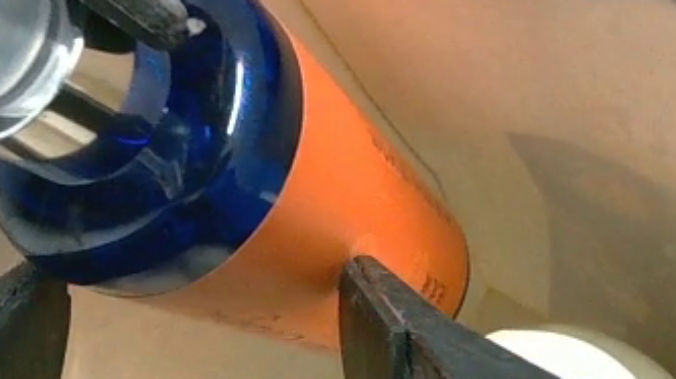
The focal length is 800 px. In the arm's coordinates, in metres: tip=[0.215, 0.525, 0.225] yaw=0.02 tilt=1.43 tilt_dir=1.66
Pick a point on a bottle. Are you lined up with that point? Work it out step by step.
Bottle: at (204, 177)
Going straight down, the gripper lands at: (217, 260)
Offset right in the image ≈ 0.017 m
Offset up in the image ≈ -0.006 m (measured in the arm's xy plane; from this camera angle, the point appears above the landing spot)
Image right, in the arm's axes = (cos(yaw), sin(yaw)) = (cos(0.02), sin(0.02)) = (1.000, 0.020)
Image up, in the arm's axes = (-sin(yaw), cos(yaw)) = (-0.020, 1.000)
Move = offset right × image right + offset up × image up = 0.017 × (1.000, 0.020) + (-0.006) × (-0.020, 1.000) = (0.017, -0.006) m
Goal = tip + move = (0.215, 0.525) + (0.017, -0.006) = (0.232, 0.519) m
Length of the move = √(0.017² + (-0.006)²) = 0.018 m
Lined up (within 0.02 m)? 0.018 < 0.02, so yes
